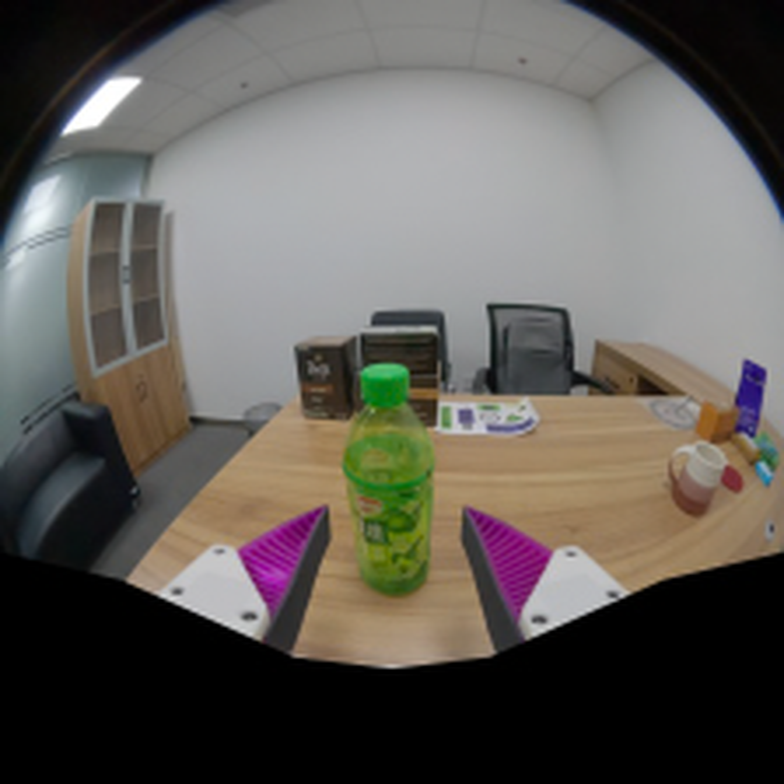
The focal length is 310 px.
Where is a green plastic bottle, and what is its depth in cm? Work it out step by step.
Location: (386, 460)
Edge pixels: (348, 479), (432, 479)
Apparent span = 432 - 348 = 84 px
Physical span ≈ 5.4 cm
Depth = focal length · physical span / apparent span = 310 · 5.4 / 84 = 19.9 cm
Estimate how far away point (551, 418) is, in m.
0.551
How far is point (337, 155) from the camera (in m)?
1.369
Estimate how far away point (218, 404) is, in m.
2.054
